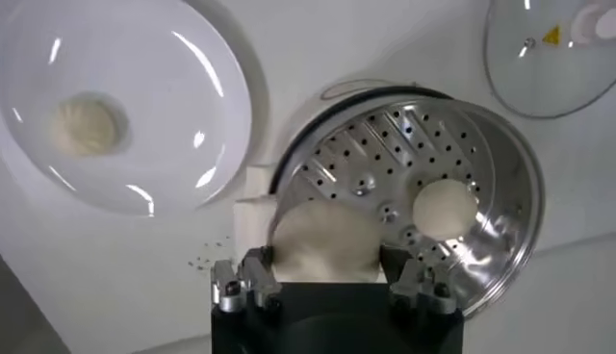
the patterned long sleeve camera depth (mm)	No patterned long sleeve in view.
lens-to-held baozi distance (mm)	227
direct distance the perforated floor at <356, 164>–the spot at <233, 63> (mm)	211
